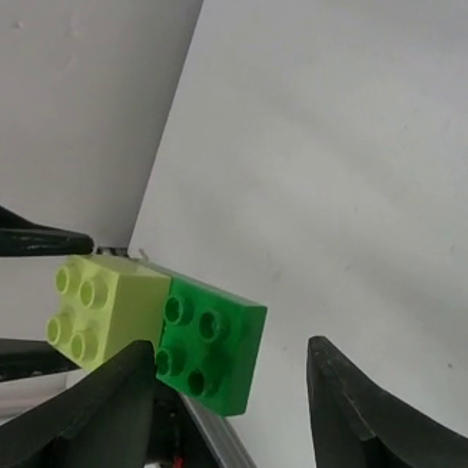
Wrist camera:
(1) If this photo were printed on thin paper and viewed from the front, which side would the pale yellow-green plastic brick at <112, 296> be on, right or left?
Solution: left
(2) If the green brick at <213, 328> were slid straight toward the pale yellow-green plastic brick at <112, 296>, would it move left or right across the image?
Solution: left
